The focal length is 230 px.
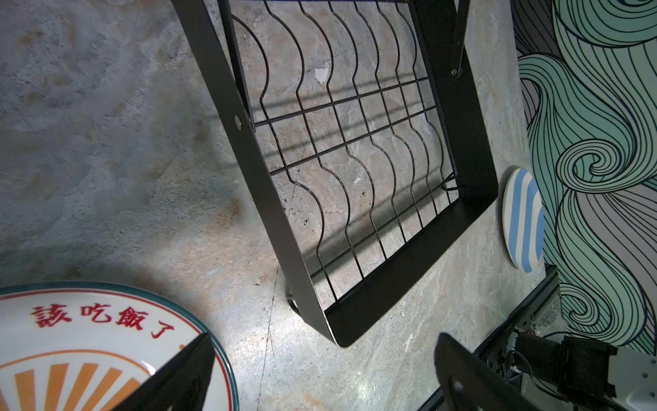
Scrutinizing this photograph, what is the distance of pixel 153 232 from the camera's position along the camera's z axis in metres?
0.162

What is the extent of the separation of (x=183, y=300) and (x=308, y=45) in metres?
0.235

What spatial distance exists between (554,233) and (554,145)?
0.203 meters

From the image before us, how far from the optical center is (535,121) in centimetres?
56.7

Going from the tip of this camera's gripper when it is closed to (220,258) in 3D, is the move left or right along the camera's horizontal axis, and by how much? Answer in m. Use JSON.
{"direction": "left", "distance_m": 0.082}

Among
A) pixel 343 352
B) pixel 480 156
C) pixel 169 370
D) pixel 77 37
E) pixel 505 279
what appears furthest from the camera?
pixel 505 279

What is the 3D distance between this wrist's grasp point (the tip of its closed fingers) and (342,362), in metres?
0.173

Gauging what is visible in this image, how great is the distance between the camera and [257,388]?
0.634 feet

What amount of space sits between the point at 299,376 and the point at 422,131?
30.3cm

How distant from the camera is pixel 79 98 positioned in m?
0.145

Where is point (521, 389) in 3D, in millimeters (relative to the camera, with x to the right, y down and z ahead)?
(370, 314, 429)

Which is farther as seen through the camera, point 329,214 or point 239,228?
point 329,214

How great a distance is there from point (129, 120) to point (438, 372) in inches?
8.82

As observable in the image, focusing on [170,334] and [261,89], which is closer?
[170,334]

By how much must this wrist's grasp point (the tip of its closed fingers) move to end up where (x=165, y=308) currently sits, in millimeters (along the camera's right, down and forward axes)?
(-103, 9, 53)

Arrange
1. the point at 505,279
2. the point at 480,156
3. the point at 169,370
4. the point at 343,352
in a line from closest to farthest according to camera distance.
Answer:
1. the point at 169,370
2. the point at 343,352
3. the point at 480,156
4. the point at 505,279

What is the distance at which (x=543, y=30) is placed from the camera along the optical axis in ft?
1.737

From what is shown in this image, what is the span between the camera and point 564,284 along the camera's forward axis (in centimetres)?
58.1

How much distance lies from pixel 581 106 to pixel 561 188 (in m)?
0.173

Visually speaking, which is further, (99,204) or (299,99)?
(299,99)

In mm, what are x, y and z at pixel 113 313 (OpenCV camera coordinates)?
(-129, 59, 141)

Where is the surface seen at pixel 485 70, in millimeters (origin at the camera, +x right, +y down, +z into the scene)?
(309, -250, 438)

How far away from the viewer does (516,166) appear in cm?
49.0

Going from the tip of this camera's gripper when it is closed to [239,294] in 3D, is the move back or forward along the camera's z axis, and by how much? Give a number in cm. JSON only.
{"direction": "forward", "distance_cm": 9.4}

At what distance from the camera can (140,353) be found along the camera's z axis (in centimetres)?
15.6

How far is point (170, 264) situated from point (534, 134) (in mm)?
782

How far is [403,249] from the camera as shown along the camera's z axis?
263 mm
